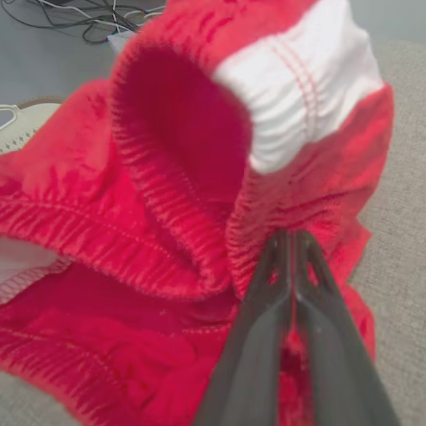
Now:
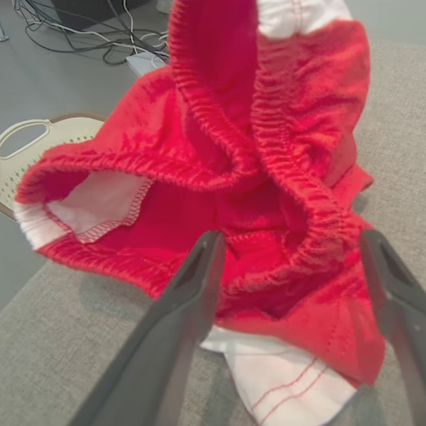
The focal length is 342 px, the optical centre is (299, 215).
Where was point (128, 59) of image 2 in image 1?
[110, 38]
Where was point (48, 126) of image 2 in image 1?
[15, 112]
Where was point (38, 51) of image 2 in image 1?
[13, 25]
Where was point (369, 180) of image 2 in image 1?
[366, 235]
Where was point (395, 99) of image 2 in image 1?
[397, 113]
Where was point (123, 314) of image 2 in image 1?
[52, 397]
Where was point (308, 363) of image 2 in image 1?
out of view
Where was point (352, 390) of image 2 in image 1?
out of view
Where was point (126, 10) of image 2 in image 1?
out of view
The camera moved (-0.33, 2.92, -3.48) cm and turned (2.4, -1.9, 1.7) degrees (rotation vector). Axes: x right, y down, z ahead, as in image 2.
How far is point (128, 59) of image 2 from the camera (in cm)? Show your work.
In image 1: (110, 38)
Lens distortion: too large to triangulate
Estimated depth ≈ 112.4 cm
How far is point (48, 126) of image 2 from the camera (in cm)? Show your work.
In image 1: (15, 112)
Lens distortion: too large to triangulate
Estimated depth ≈ 63.9 cm
